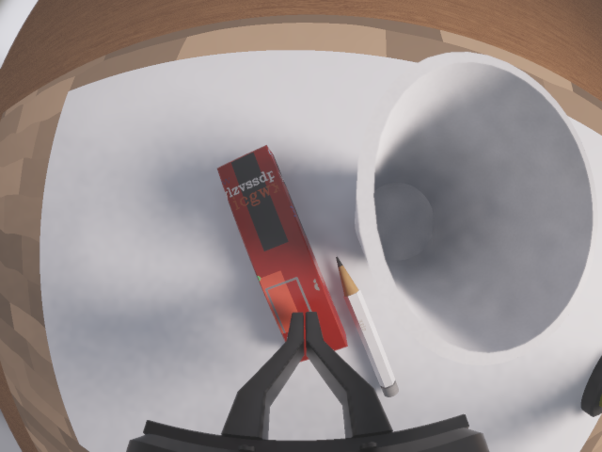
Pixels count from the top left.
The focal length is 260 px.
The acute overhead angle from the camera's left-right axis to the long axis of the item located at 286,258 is 68 deg.
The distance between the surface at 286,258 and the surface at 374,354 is 7 cm.
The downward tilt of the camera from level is 84 deg.
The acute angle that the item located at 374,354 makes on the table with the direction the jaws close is 68 deg.
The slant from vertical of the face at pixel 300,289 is 90 deg.
